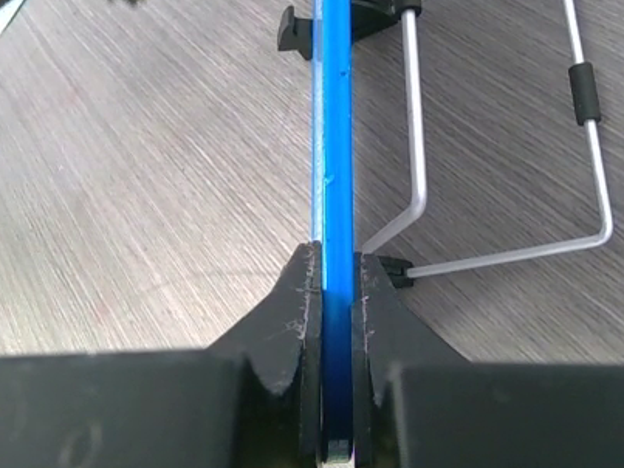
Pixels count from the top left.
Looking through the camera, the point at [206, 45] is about 443 mm away.
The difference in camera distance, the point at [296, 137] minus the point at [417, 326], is 276 mm.
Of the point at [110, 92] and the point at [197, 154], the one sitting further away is the point at [110, 92].
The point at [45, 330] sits 487 mm from the camera.
